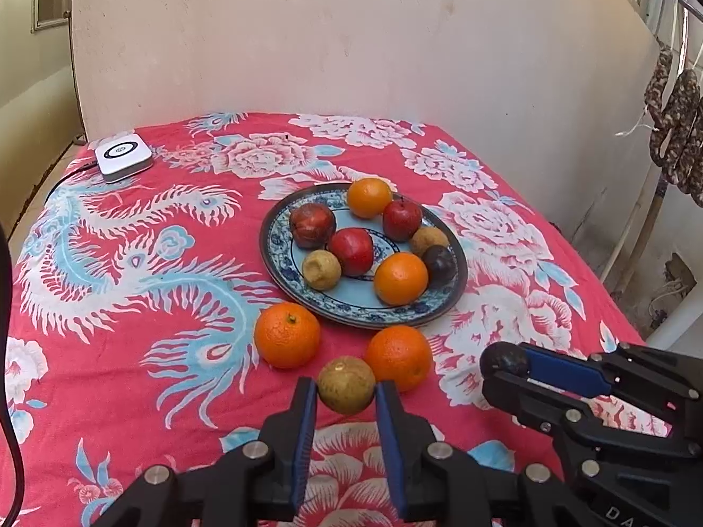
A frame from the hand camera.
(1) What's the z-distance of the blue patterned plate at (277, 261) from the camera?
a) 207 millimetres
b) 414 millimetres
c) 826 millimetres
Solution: a
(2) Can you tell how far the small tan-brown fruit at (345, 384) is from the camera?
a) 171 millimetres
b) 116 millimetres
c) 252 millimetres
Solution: b
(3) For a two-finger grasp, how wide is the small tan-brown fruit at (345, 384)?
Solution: 23 millimetres
